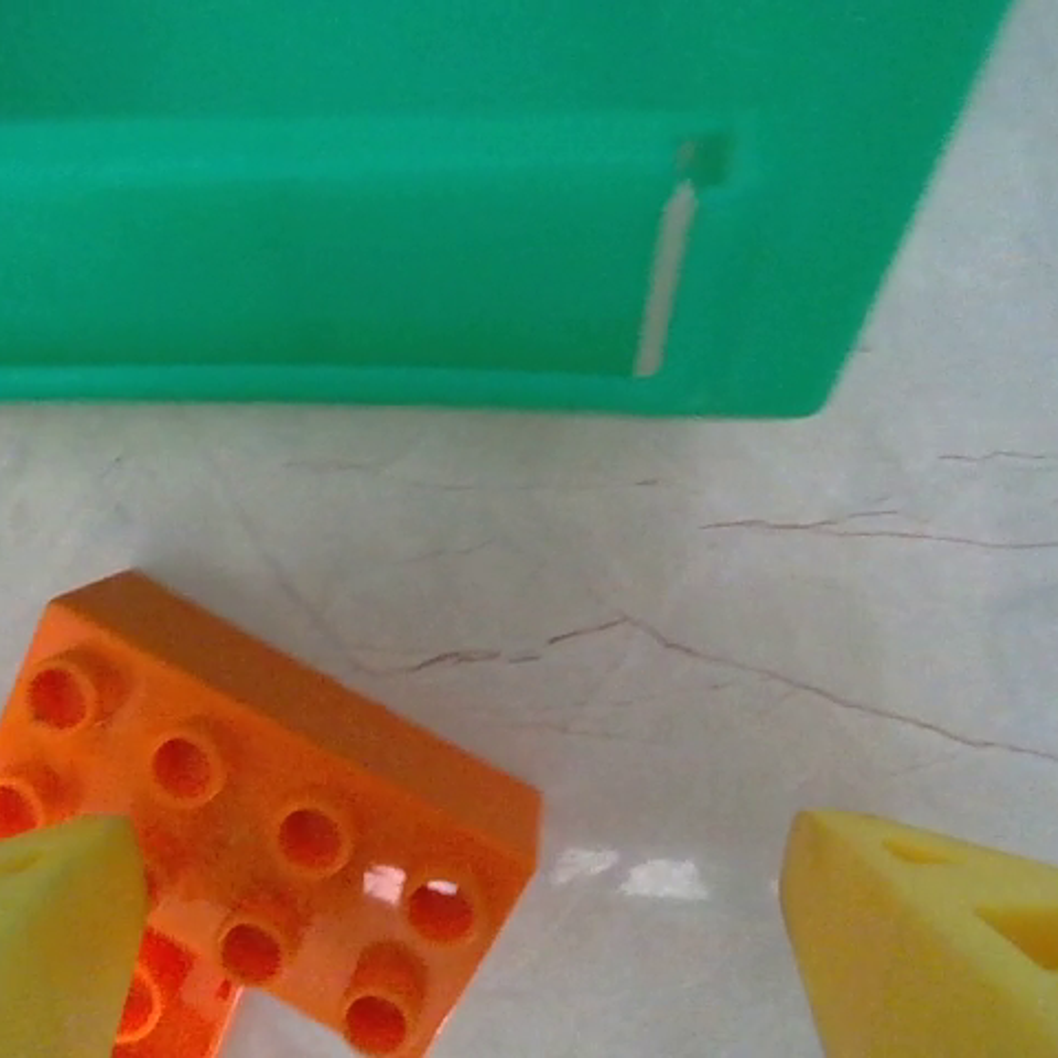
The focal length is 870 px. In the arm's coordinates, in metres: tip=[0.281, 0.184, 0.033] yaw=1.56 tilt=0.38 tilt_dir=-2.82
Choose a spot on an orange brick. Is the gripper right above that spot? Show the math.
Orange brick: at (340, 854)
Spot straight below the gripper: (464, 841)
Error right in the picture ≈ -0.014 m
Error up in the picture ≈ -0.001 m
Picture right, in the arm's axes = (cos(yaw), sin(yaw)) = (cos(1.56), sin(1.56)) = (0.011, 1.000)
Picture up, in the arm's axes = (-sin(yaw), cos(yaw)) = (-1.000, 0.011)
Move = error right × picture right + error up × picture up = -0.014 × (0.011, 1.000) + (-0.001) × (-1.000, 0.011) = (0.001, -0.014) m
Goal = tip + move = (0.281, 0.184) + (0.001, -0.014) = (0.282, 0.170) m
Length of the move = √(0.001² + (-0.014)²) = 0.014 m
Lined up (within 0.02 m)? 0.014 < 0.02, so yes
